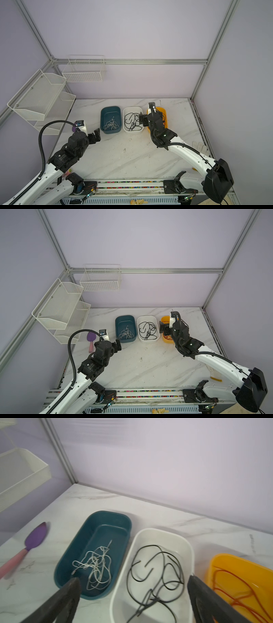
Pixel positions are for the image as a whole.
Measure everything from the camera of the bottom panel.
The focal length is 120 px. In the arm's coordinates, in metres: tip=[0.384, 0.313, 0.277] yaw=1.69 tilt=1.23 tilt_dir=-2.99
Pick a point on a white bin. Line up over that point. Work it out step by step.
White bin: pixel (190, 553)
Going straight down, the gripper lands at: (140, 616)
Error right in the image ≈ 0.141 m
Error up in the image ≈ 0.114 m
Image right, in the arm's axes = (cos(yaw), sin(yaw)) = (cos(1.69), sin(1.69)) = (-0.119, 0.993)
Image up, in the arm's axes = (-sin(yaw), cos(yaw)) = (-0.993, -0.119)
Move = error right × image right + error up × image up = 0.141 × (-0.119, 0.993) + 0.114 × (-0.993, -0.119) = (-0.130, 0.126) m
New position = tip + move = (0.384, 0.313) + (-0.130, 0.126) = (0.254, 0.439) m
Distance to move = √((-0.130)² + 0.126²) = 0.181 m
Lined up already (within 0.02 m)? 0.181 ≥ 0.02, so no
